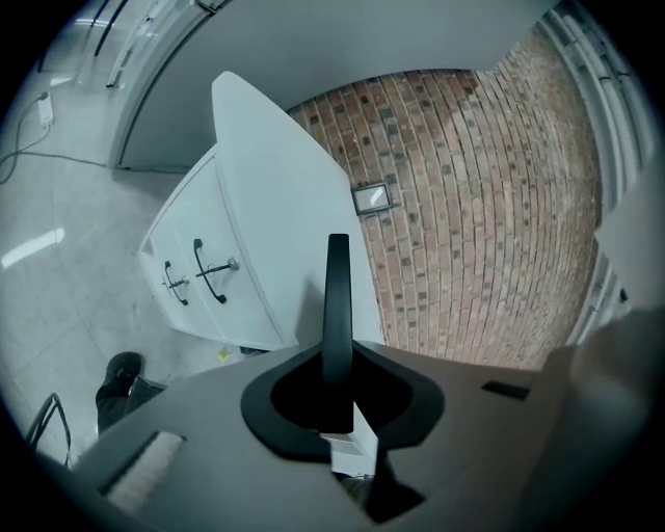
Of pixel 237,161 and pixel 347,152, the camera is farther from pixel 347,152.
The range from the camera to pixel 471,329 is 71.1 centimeters.
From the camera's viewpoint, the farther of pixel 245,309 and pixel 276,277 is pixel 245,309.
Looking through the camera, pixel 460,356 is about 79.0 centimeters away.
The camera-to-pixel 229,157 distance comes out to 9.4 centimeters.
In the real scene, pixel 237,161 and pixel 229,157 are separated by 0.8 centimeters, point to point.
